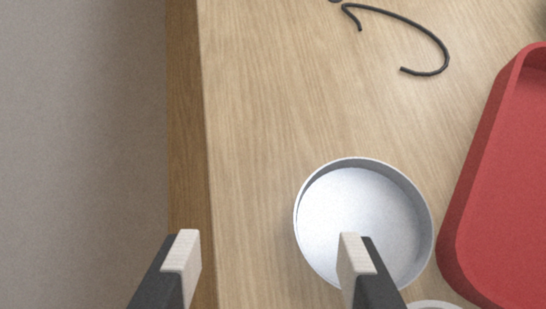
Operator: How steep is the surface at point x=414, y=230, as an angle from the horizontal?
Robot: roughly 0°
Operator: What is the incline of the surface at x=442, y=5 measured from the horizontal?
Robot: roughly 0°
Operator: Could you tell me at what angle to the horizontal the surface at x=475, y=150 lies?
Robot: roughly 90°
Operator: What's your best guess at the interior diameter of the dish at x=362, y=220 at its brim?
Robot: roughly 0.109m
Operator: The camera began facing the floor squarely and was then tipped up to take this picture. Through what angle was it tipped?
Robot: roughly 24°
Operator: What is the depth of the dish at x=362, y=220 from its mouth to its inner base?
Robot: roughly 0.018m
